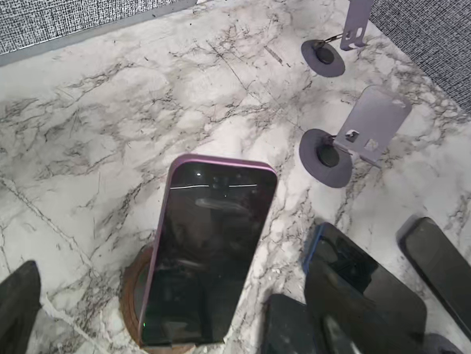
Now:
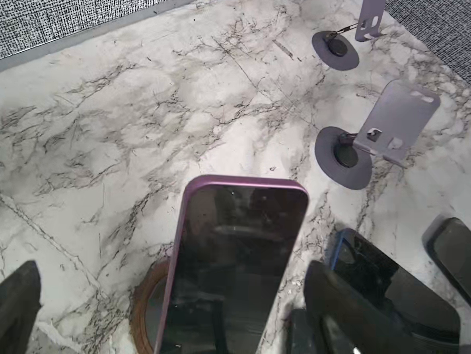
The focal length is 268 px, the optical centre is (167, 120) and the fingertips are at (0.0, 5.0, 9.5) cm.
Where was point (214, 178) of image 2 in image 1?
[193, 156]
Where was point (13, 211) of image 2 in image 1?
[14, 193]
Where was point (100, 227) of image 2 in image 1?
[94, 211]
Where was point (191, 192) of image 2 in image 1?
[173, 171]
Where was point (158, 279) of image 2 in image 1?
[147, 261]
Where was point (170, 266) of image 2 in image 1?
[154, 246]
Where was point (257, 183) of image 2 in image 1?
[231, 163]
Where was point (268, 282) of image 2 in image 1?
[241, 260]
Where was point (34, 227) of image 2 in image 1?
[32, 209]
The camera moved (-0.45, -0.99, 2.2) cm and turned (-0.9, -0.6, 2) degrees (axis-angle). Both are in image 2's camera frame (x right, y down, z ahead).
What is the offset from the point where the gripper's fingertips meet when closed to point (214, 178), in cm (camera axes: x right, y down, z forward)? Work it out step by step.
Same point in image 1: (193, 156)
Lens distortion: small
With the camera's turn undone = (193, 156) rotated by (0.9, 0.6, -2) degrees = (197, 151)
Parallax in y = 151 - 178 = -27 px
Pixels from centre = 151 - 120 = 31 px
Depth = (focal length · move down - pixels from centre · move ahead) / parallax = (268 · (-0.99) - 31 · 2.2) / (-27) = (-265.32 - 68.2) / (-27) = -333.52 / (-27) = 12.4 cm
Right of the camera ≈ 2.1 cm
Down from the camera ≈ 2.5 cm
From the fingertips = (right, down, depth) - fingertips = (2.1, 2.5, 12.4) - (0.0, 5.0, 9.5) = (2.1, -2.5, 2.9) cm
Would the fingertips close on that exact spot? no
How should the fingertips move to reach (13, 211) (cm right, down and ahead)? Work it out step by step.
Same point in image 1: (14, 193)
Lens distortion: small, but non-square pixels can throw off triangulation
Depth by eye ≈ 26.6 cm
Right of the camera ≈ -15.4 cm
Down from the camera ≈ 8.4 cm
From the fingertips = (right, down, depth) - fingertips = (-15.4, 8.4, 26.6) - (0.0, 5.0, 9.5) = (-15.4, 3.4, 17.1) cm
Would the fingertips close on that exact spot? no
